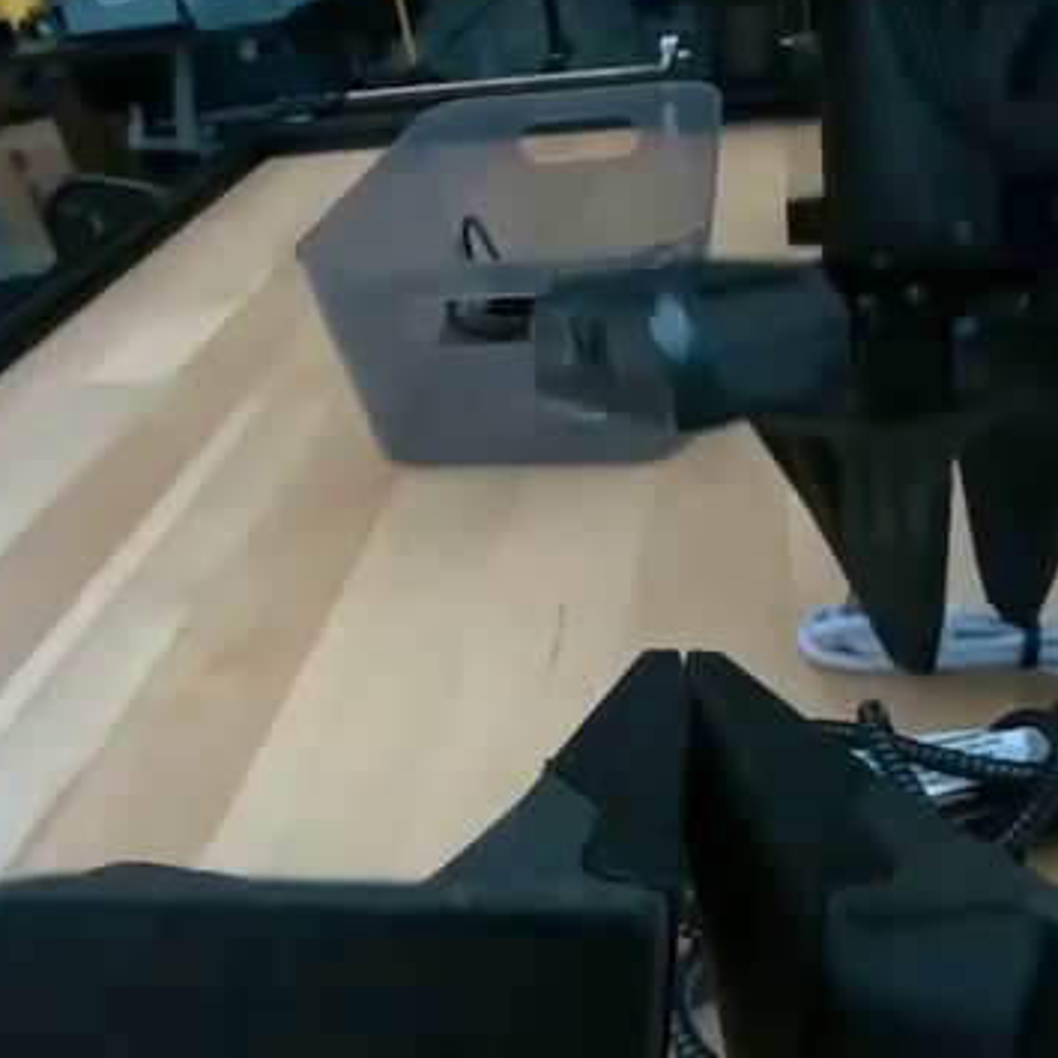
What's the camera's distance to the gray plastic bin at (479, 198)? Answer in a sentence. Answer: I'd estimate 47 cm.
